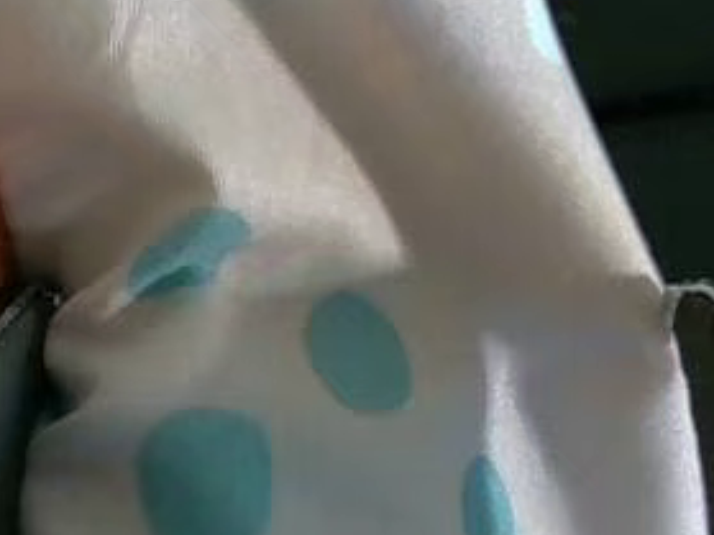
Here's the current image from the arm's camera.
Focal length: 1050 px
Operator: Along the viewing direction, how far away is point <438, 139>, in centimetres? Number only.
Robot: 10.7
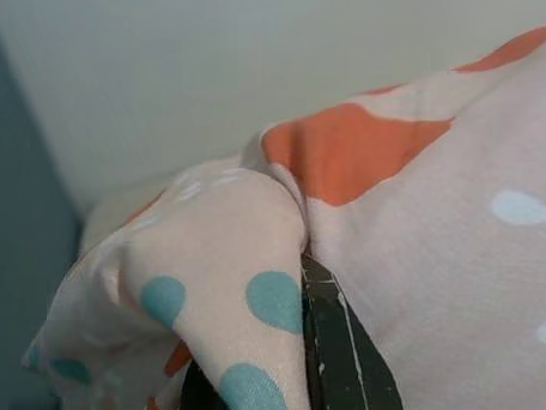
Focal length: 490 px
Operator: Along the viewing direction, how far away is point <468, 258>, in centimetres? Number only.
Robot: 10.1
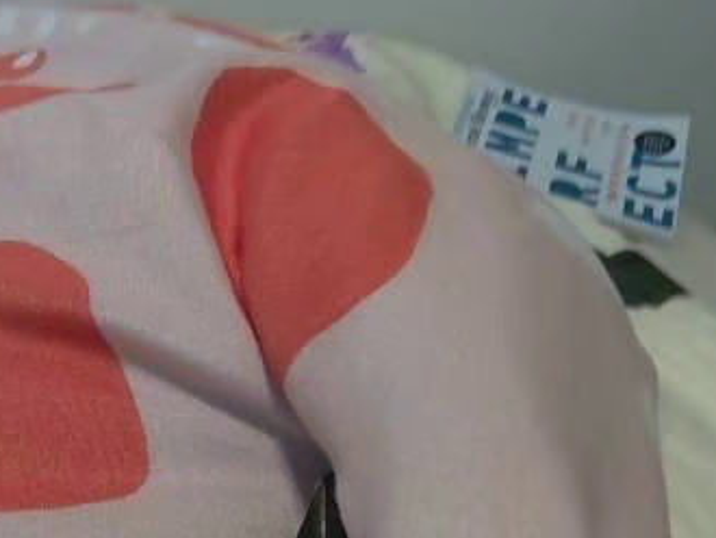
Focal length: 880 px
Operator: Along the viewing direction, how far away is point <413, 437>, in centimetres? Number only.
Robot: 8.3
